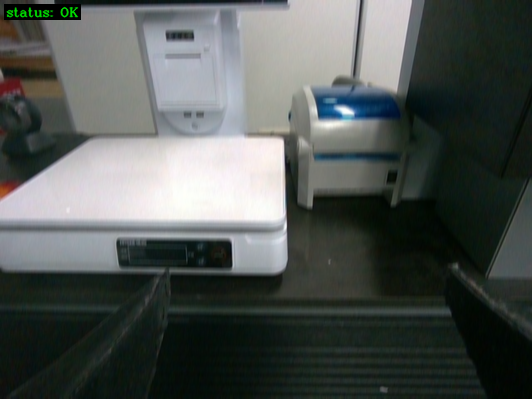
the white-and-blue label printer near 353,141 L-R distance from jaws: Right: 108 millimeters.
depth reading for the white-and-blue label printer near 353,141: 509 millimeters.
